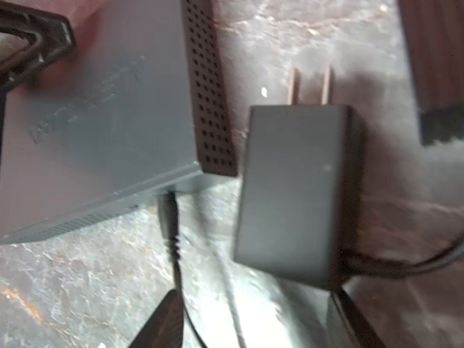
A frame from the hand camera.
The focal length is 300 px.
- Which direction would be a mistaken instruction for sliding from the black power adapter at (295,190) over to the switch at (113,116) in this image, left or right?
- right
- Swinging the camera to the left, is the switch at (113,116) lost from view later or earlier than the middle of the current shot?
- later
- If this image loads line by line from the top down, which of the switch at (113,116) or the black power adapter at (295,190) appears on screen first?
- the switch
